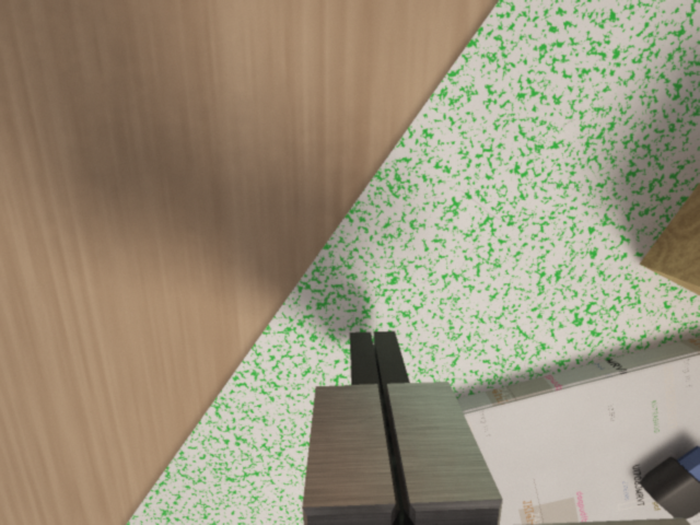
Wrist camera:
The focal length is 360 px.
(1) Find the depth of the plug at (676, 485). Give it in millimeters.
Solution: 163 mm
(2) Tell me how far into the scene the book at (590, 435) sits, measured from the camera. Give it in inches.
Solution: 6.7 in
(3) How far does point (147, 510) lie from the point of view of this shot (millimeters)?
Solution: 199 mm
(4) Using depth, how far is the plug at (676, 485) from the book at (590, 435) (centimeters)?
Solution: 4.0 cm
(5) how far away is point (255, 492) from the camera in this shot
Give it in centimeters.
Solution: 19.5 cm
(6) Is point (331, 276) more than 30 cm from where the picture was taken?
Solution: no
